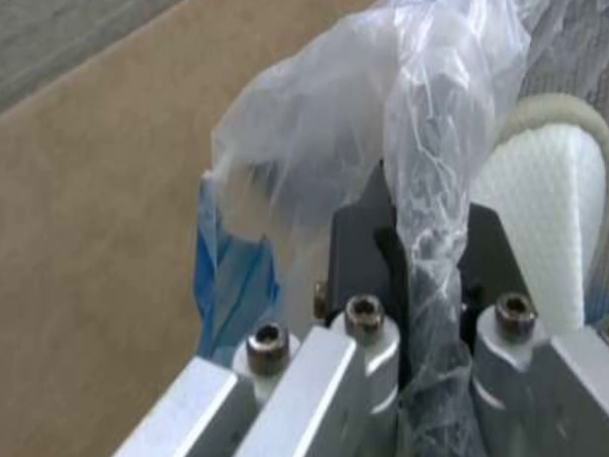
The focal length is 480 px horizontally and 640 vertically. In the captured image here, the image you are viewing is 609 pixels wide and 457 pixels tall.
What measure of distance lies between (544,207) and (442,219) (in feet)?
0.255

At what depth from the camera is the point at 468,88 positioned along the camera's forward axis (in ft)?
0.340

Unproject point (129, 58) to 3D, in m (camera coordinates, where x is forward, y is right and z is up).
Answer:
(0.646, -0.226, 0.166)

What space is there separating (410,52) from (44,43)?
0.630 metres

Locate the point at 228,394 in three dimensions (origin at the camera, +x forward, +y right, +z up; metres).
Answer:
(0.083, -0.012, -0.021)

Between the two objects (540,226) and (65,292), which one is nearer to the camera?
(540,226)

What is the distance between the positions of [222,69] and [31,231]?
291mm

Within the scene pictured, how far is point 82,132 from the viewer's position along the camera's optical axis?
0.576 m

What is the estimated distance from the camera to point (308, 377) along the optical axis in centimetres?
7.9

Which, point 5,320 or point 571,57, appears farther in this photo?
point 5,320

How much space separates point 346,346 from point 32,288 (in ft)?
1.573

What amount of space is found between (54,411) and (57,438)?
0.019 meters

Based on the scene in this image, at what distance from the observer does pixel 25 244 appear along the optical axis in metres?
0.500

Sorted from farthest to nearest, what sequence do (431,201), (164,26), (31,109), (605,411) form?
(164,26) > (31,109) > (431,201) > (605,411)

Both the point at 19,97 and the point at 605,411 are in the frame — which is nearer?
the point at 605,411

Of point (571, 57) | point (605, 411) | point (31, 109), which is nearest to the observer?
point (605, 411)

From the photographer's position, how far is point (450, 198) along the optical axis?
0.103 m

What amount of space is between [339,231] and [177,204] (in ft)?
1.562

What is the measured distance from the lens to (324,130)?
0.151 metres

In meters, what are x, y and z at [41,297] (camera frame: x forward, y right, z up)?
(0.482, -0.246, -0.048)

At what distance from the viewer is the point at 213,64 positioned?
683 millimetres

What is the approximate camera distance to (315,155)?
6.14 inches

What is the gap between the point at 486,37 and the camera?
4.47 inches
